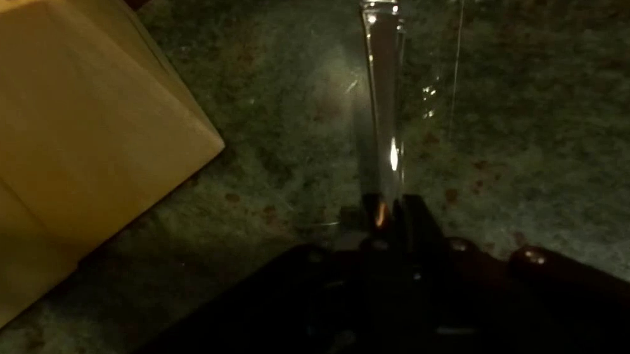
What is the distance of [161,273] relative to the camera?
0.208 m

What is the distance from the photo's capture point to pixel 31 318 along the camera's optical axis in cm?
21.5

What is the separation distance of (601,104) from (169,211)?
0.190 metres

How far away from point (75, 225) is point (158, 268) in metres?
0.041

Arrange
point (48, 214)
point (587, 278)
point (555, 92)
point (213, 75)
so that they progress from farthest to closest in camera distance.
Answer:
point (213, 75) → point (555, 92) → point (48, 214) → point (587, 278)

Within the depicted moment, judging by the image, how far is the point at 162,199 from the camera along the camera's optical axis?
21.9 centimetres

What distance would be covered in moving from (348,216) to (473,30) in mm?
101

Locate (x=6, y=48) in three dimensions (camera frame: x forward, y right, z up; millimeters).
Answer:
(119, -80, 34)

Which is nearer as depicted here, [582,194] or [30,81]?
[30,81]

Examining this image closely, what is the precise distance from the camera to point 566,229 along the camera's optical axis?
0.178 meters

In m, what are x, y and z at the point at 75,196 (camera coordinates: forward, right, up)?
(0.176, -0.092, -0.008)

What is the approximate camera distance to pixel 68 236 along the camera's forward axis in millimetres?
191

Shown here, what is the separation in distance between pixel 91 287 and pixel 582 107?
22.7cm

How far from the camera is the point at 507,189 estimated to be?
18.7 cm

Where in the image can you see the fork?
[385, 68]

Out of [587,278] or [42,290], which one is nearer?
[587,278]

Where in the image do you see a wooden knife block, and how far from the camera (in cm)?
(73, 113), 14.7 cm

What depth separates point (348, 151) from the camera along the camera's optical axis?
20.7 cm

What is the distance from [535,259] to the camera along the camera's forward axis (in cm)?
11.9
